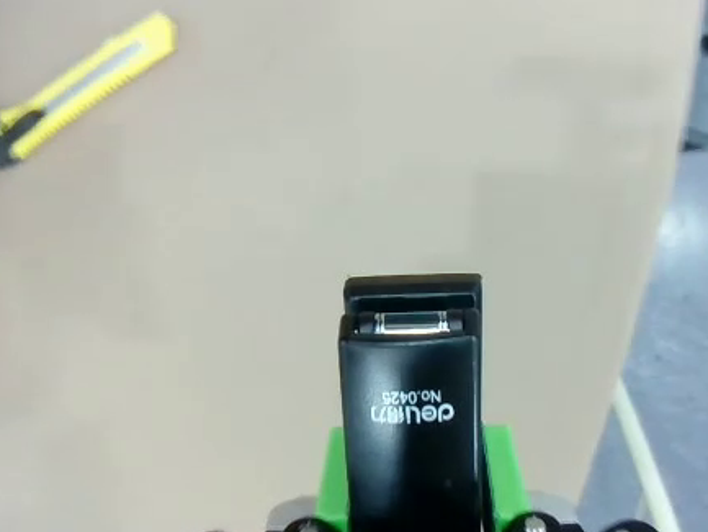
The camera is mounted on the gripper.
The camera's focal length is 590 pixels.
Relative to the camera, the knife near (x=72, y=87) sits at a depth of 0.309 m.
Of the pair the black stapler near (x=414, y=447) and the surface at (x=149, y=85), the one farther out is the surface at (x=149, y=85).
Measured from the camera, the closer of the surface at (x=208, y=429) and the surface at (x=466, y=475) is the surface at (x=466, y=475).
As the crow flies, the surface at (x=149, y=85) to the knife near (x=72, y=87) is 0.049 m.
